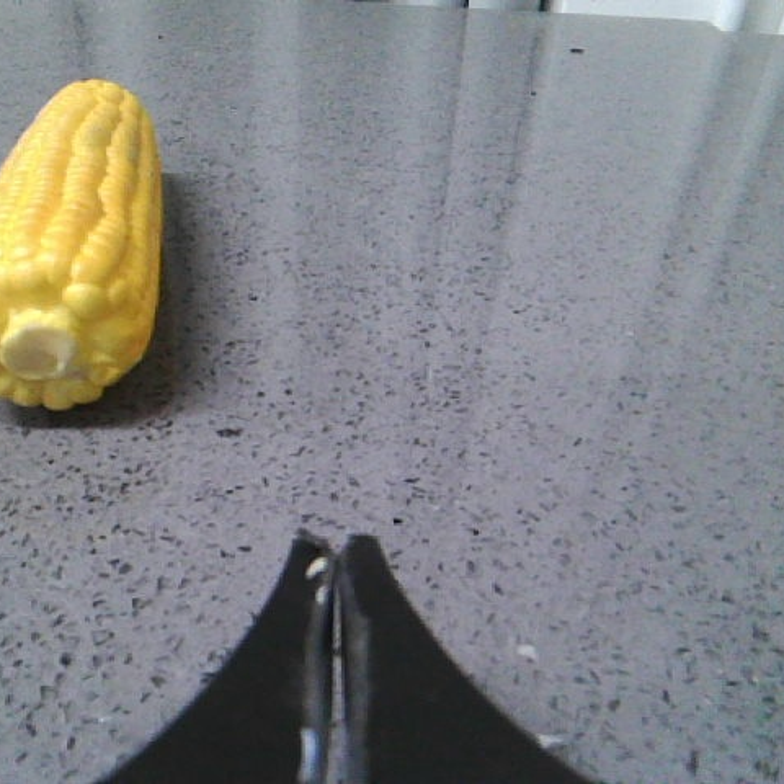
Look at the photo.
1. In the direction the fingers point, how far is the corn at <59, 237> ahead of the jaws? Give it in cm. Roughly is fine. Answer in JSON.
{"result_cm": 9}
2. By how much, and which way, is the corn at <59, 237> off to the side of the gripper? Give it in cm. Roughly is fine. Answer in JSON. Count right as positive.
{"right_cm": -6}
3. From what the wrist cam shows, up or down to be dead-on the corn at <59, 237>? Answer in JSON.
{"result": "up"}
